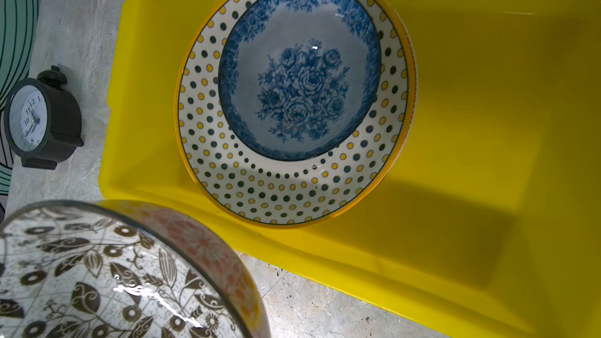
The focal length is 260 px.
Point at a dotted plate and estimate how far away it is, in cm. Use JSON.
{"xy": [276, 193], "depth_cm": 24.8}
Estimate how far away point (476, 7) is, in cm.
21.7
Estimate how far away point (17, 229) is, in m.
0.09
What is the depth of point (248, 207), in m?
0.24
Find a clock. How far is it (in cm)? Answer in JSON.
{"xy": [42, 120], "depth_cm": 35.8}
